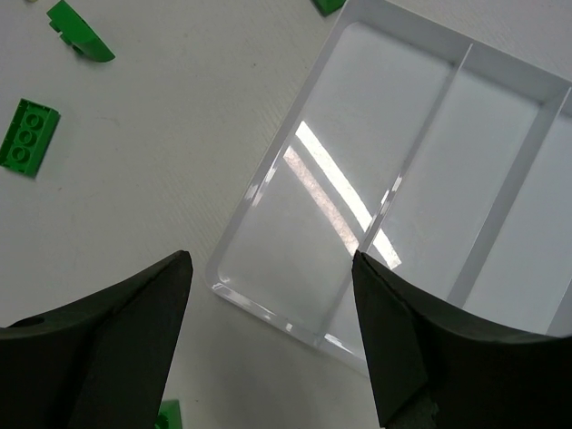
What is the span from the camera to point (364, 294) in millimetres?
129

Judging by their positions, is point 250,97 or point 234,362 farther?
point 250,97

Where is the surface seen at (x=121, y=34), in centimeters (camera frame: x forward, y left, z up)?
(33.1, 15.4, 16.8)

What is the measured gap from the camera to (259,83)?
0.317 m

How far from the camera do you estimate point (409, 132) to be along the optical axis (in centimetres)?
30.2

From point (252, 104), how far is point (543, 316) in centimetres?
29.7

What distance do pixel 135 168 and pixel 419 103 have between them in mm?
253

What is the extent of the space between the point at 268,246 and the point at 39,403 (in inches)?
9.48

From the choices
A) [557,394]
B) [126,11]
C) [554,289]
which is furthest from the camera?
[126,11]

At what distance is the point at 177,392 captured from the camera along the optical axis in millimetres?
292

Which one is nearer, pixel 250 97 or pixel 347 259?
pixel 347 259

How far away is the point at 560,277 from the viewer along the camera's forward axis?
0.923 ft

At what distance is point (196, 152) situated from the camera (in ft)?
1.030

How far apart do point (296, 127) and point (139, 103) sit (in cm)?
14.5

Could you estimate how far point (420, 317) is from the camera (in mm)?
81

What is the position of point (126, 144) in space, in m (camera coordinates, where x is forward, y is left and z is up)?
(0.319, 0.143, 0.063)

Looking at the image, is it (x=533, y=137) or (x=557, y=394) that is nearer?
(x=557, y=394)

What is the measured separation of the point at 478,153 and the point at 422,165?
48 mm

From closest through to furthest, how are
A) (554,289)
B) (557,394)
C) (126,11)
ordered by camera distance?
1. (557,394)
2. (554,289)
3. (126,11)

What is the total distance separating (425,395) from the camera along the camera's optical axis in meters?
0.074

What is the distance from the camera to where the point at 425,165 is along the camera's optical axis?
29.8cm

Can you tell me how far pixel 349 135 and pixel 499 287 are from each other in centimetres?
17.5

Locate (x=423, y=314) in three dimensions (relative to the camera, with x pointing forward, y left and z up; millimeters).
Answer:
(83, -32, -23)
